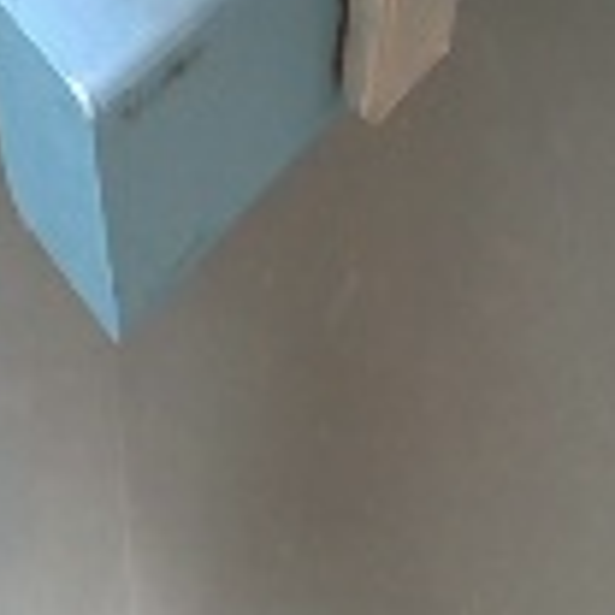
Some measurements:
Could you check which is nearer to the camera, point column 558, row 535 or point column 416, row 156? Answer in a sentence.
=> Between point column 558, row 535 and point column 416, row 156, the one closer to the camera is point column 558, row 535.
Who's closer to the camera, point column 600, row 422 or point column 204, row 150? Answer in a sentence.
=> Looking at point column 600, row 422 and point column 204, row 150, the camera sits closer to point column 204, row 150.
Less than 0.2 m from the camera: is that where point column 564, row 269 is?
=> no
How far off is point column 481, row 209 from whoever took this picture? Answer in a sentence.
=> Point column 481, row 209 sits 0.308 m from the camera.
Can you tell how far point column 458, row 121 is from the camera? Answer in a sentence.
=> From the look of it, point column 458, row 121 is 0.320 m from the camera.
